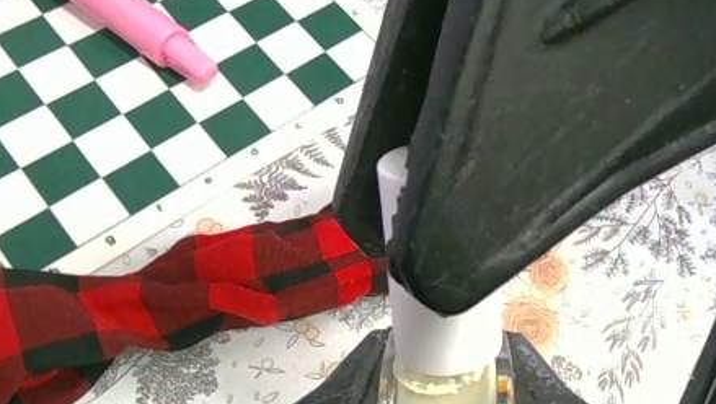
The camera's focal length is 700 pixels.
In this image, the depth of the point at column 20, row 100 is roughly 52.9 centimeters.
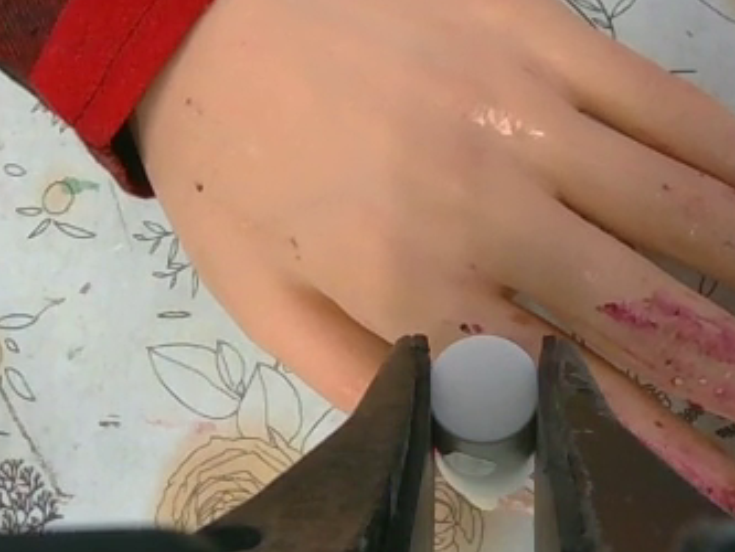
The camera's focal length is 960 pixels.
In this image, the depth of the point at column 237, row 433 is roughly 21.4 centimeters.
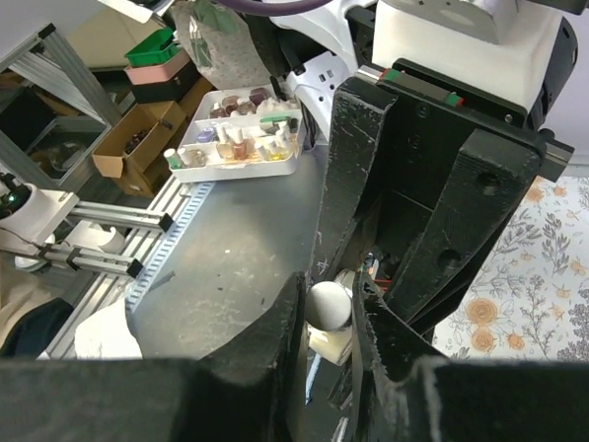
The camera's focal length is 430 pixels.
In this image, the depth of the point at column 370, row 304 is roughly 10.7 centimeters.
